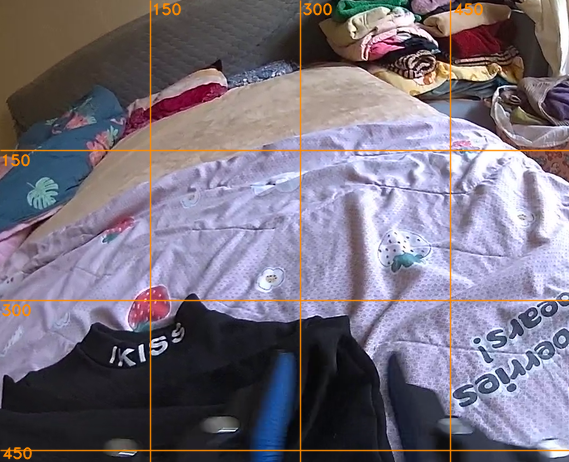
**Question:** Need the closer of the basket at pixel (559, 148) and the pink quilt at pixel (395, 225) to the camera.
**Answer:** pink quilt

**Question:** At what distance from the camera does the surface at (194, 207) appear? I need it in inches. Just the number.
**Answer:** 20.6

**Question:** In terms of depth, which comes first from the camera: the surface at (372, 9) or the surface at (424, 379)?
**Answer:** surface at (424, 379)

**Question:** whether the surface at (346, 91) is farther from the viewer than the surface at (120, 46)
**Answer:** no

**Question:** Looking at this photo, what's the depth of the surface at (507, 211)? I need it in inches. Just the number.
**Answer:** 12.6

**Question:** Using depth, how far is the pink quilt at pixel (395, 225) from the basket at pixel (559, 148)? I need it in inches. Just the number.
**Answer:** 42.3

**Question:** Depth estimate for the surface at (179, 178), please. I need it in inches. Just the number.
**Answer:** 22.9

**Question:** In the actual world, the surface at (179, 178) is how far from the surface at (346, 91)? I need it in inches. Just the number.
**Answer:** 24.7

